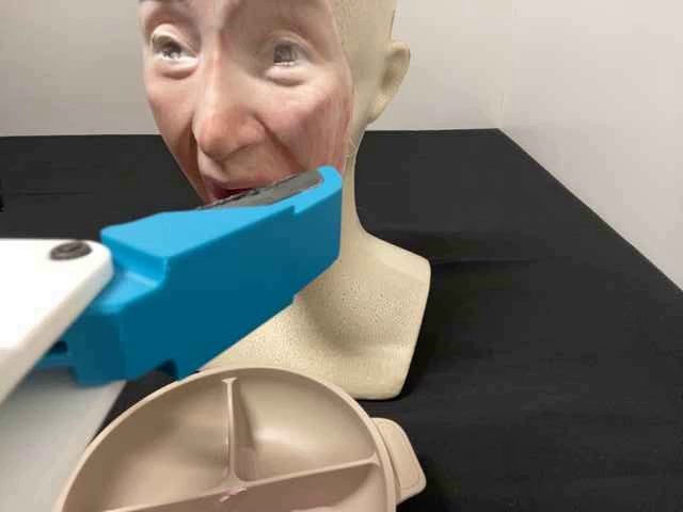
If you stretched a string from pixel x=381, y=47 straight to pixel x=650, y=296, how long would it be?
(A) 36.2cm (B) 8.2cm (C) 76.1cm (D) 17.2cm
A

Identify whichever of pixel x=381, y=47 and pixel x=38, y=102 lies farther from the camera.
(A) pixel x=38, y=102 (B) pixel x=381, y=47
A

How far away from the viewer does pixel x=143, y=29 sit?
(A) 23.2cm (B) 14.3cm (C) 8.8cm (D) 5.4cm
A

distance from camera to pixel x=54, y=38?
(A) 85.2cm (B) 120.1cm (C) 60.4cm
A

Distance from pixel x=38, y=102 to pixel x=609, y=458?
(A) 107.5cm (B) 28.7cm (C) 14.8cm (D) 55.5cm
A

